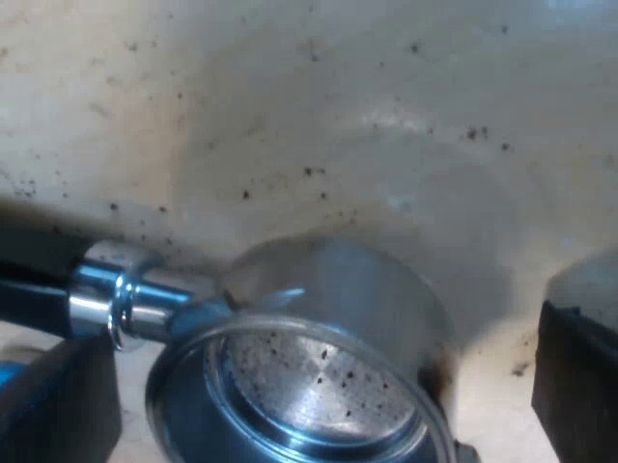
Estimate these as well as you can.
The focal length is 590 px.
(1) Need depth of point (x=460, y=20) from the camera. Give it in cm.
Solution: 10.1 centimeters.
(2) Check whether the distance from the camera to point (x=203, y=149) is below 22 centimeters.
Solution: Yep.
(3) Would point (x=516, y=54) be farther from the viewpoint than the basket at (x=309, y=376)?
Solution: Nope.
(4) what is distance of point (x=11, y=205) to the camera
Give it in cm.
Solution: 16.4 centimeters.
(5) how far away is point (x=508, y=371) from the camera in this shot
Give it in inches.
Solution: 5.3 inches.
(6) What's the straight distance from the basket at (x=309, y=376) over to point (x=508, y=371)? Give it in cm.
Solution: 4.5 centimeters.
